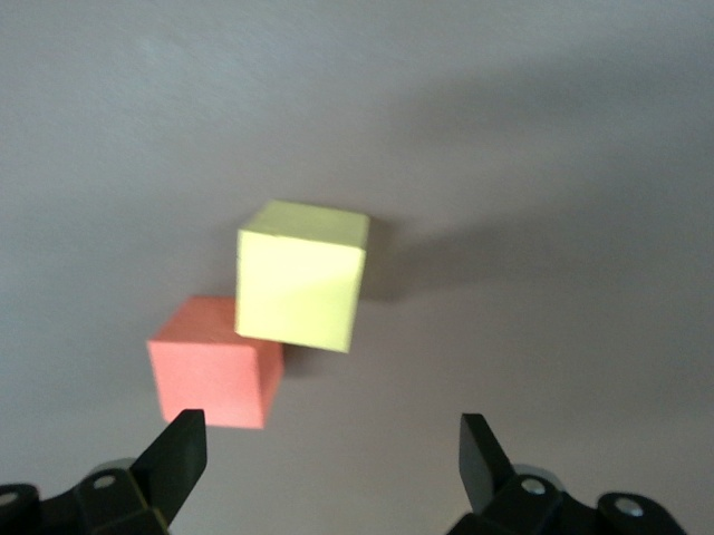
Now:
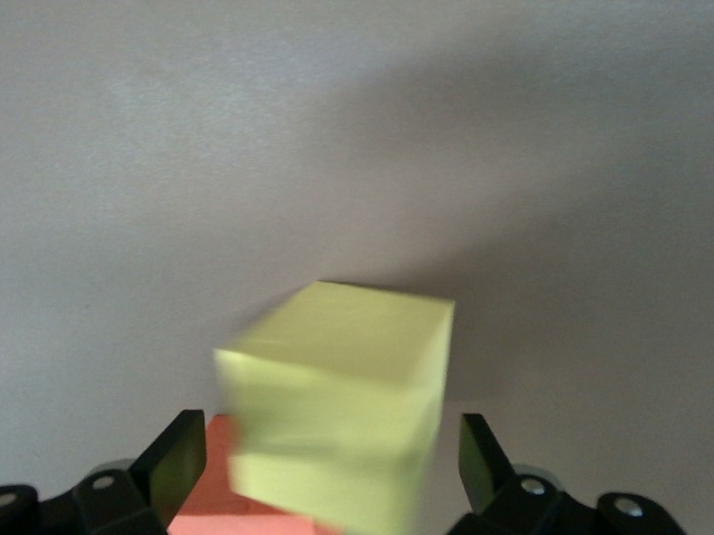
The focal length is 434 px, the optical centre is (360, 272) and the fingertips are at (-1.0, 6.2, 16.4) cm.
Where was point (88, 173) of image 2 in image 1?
[116, 103]
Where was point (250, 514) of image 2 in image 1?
[213, 343]
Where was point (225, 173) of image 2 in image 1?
[218, 116]
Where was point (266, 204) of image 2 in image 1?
[244, 142]
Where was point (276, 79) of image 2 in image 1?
[258, 55]
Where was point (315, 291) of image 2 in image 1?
[277, 204]
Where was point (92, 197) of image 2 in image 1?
[118, 122]
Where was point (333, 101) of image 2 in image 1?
[296, 76]
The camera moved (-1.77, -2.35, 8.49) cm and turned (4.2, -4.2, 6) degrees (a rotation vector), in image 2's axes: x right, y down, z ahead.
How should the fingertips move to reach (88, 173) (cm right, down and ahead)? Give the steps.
Same point in image 1: (116, 103)
Lens distortion: small
Corrected for the turn = (116, 103) rotated by (-4.2, 4.2, -6) degrees = (148, 167)
Shift in x = 148 - 88 = 60 px
Pixels from centre = 148 - 360 = -212 px
Depth = (focal length × move right - pixels from centre × move ahead) / shift = (434 × (-1.77) - (-212) × 8.49) / 60 = (-768.18 - (-1799.88)) / 60 = 1031.7 / 60 = 17.2 cm
Right of the camera = (x - centre x) × depth / focal length = (88 - 360) × 17.2 / 434 = -10.8 cm
Down from the camera = (y - centre y) × depth / focal length = (173 - 272) × 17.2 / 434 = -3.9 cm
From the fingertips = (right, down, depth) - fingertips = (-10.8, -3.9, 17.2) - (-1.0, 6.2, 16.4) = (-9.8, -10.1, 0.8) cm
Between the fingers? no
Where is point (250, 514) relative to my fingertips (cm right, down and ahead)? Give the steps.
Same point in image 1: (213, 343)
Lens distortion: small
Corrected for the turn = (213, 343) rotated by (-4.2, 4.2, -6) degrees = (255, 388)
Shift in y = 388 - 514 = -126 px
Pixels from centre = 388 - 272 = 116 px
Depth = (focal length × move down - pixels from centre × move ahead) / shift = (434 × (-2.35) - 116 × 8.49) / (-126) = (-1019.9 - 984.84) / (-126) = -2004.74 / (-126) = 15.9 cm
Right of the camera ≈ -4.1 cm
Down from the camera ≈ 9.0 cm
From the fingertips = (right, down, depth) - fingertips = (-4.1, 9.0, 15.9) - (-1.0, 6.2, 16.4) = (-3.1, 2.8, -0.5) cm
Between the fingers? no
